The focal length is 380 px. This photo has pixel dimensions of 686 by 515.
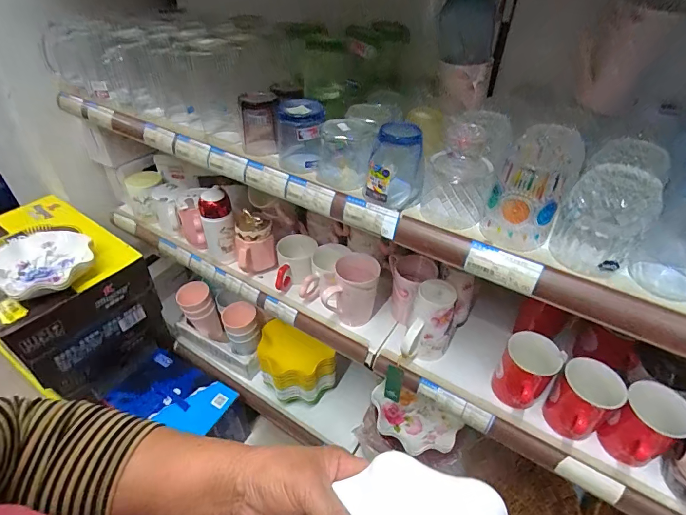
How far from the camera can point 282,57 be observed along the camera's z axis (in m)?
0.652

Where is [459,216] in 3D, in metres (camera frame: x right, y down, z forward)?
(0.142, -0.050, 0.470)

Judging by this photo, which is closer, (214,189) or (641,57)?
(641,57)

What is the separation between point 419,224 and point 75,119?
80.2 cm

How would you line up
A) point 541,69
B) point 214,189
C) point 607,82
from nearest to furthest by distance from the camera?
point 607,82, point 541,69, point 214,189

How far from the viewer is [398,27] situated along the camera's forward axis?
615 millimetres

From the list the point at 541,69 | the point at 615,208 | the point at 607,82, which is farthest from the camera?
the point at 541,69

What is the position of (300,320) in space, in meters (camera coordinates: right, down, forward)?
(-0.085, 0.125, 0.763)

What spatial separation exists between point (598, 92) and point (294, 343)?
72.9 centimetres

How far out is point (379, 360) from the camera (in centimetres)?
69.3

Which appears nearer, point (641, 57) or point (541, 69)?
point (641, 57)

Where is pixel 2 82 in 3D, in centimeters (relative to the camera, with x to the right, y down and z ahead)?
(-73.5, -37.6, 83.0)

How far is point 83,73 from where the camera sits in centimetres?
75.0

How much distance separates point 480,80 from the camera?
0.610 m

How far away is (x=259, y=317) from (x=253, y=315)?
2.5 cm

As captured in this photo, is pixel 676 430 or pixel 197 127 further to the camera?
pixel 197 127

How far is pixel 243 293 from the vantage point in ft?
2.723

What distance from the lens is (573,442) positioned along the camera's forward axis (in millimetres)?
584

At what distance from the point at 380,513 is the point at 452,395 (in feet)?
1.264

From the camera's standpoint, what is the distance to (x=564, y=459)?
56.0 cm

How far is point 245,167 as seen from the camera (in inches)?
23.49

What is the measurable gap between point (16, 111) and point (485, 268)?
105.9 cm

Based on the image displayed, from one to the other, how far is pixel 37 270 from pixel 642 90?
1.068 m
